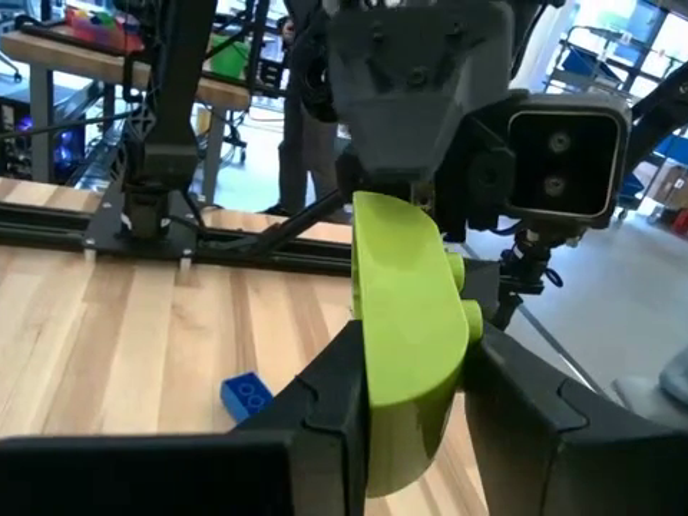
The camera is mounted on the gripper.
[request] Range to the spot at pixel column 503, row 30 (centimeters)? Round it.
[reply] Looks like 14 centimeters.
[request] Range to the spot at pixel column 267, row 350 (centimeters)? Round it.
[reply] Looks like 50 centimeters.
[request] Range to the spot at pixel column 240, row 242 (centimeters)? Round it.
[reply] Looks like 64 centimeters.
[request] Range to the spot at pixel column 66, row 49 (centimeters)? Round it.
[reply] Looks like 163 centimeters.
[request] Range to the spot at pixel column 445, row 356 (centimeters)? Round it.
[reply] Looks like 8 centimeters.
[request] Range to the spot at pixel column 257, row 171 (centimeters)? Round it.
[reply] Looks like 333 centimeters.
